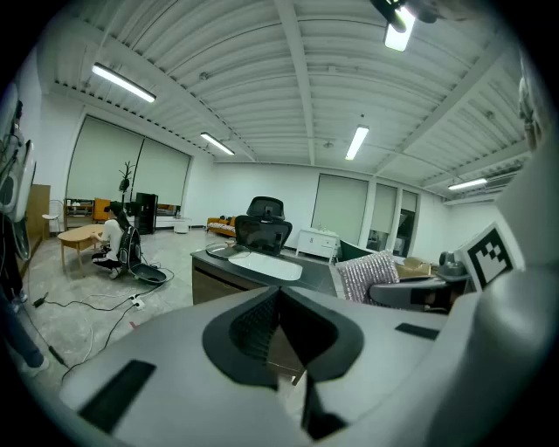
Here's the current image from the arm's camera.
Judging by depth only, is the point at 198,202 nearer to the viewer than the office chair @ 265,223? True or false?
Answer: false
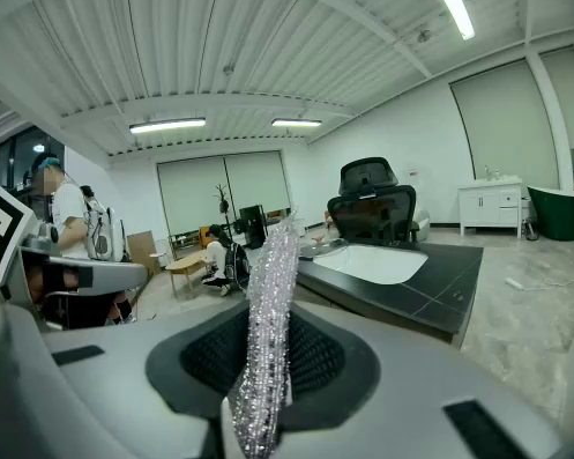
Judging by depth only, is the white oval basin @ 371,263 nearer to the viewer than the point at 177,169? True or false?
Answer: true
